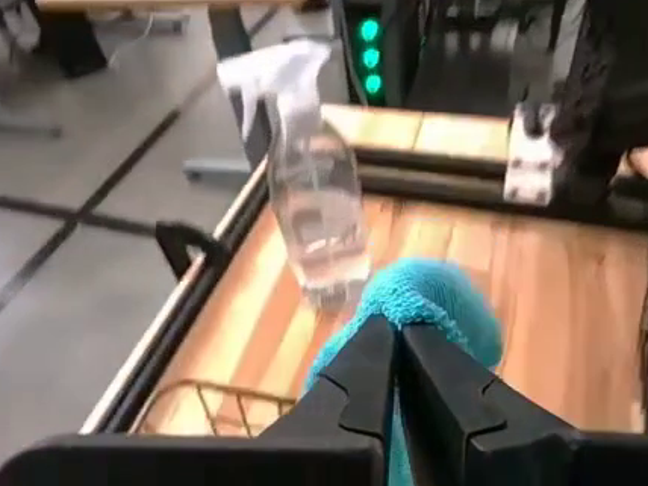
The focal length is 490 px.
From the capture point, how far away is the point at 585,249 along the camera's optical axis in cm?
49.8

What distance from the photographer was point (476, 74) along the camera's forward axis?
90.37 inches

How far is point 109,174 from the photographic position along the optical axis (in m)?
2.431

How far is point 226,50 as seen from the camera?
1519 millimetres

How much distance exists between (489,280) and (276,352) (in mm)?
225

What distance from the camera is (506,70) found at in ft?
7.514

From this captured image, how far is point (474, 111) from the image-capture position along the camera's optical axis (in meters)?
2.104

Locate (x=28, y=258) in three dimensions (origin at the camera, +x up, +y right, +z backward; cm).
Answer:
(-6.4, -121.8, -208.6)

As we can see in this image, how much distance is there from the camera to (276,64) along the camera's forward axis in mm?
338

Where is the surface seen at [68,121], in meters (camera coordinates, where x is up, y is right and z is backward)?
(0.678, -1.426, -2.845)

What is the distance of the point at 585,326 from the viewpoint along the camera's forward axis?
43.8 cm

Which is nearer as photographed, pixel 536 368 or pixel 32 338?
pixel 536 368

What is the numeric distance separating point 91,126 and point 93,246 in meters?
1.000

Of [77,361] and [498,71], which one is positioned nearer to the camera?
[77,361]

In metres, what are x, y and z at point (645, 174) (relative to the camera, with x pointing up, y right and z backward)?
(0.076, 0.358, -0.523)

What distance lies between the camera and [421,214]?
57.1 cm

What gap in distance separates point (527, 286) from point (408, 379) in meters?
0.435

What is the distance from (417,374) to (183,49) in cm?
359.1

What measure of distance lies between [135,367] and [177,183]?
6.378 ft

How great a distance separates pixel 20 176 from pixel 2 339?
42.21 inches

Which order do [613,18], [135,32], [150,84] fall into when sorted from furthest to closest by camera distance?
[135,32] → [150,84] → [613,18]

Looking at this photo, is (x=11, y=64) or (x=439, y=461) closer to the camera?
(x=439, y=461)

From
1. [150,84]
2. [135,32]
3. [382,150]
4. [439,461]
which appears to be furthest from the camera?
[135,32]
